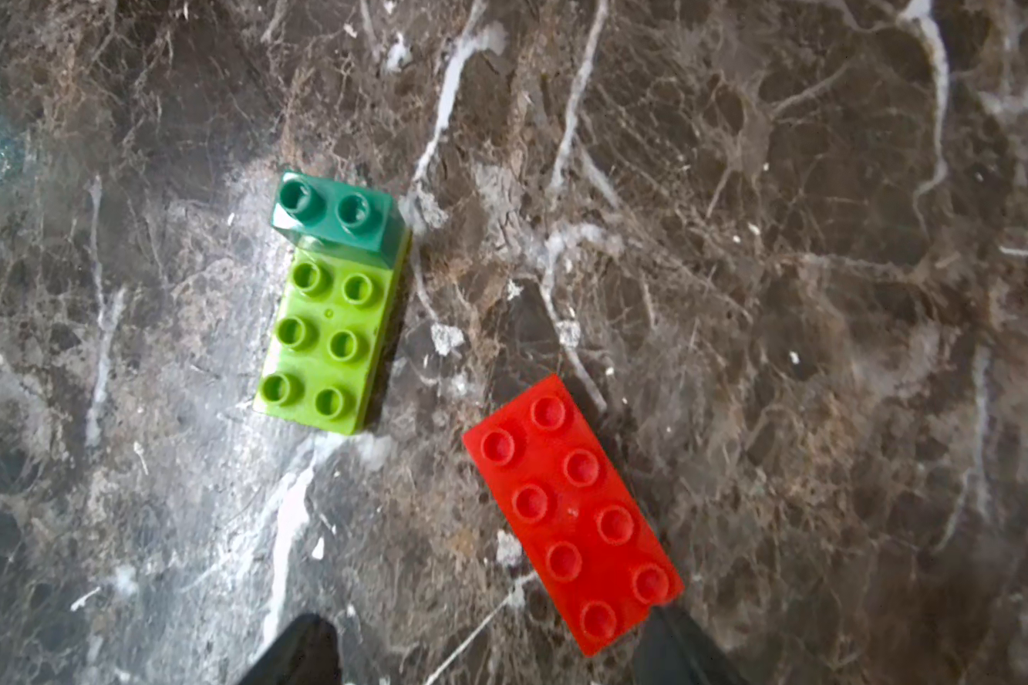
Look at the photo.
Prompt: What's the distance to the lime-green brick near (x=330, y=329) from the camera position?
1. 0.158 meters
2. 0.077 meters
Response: 1. 0.158 meters

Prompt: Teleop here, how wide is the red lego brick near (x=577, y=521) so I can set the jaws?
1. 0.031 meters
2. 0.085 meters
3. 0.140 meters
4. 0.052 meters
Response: 1. 0.031 meters

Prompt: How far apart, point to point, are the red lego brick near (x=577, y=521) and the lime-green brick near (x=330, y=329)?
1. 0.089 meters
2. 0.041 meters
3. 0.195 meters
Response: 1. 0.089 meters

